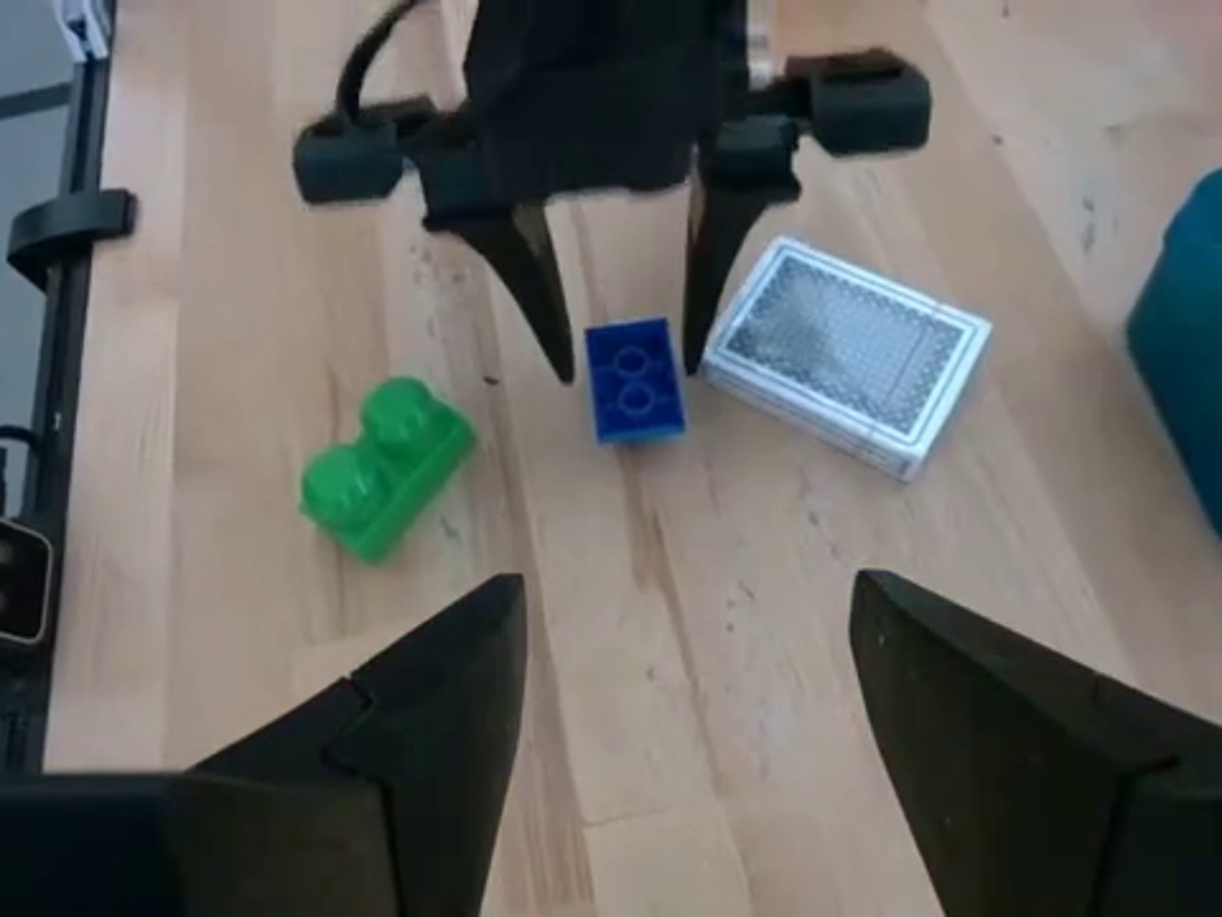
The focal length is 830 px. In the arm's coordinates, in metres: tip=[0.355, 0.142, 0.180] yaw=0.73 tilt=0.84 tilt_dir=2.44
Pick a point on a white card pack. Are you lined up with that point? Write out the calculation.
White card pack: pixel (846, 350)
Going straight down, the gripper lands at: (726, 768)
Error right in the picture ≈ 0.054 m
Error up in the picture ≈ 0.146 m
Picture right, in the arm's axes = (cos(yaw), sin(yaw)) = (cos(0.73), sin(0.73)) = (0.745, 0.667)
Picture up, in the arm's axes = (-sin(yaw), cos(yaw)) = (-0.667, 0.745)
Move = error right × picture right + error up × picture up = 0.054 × (0.745, 0.667) + 0.146 × (-0.667, 0.745) = (-0.057, 0.145) m
Target = tip + move = (0.355, 0.142) + (-0.057, 0.145) = (0.298, 0.287) m
Distance to move = √((-0.057)² + 0.145²) = 0.156 m
Lined up (within 0.02 m)? 0.156 ≥ 0.02, so no
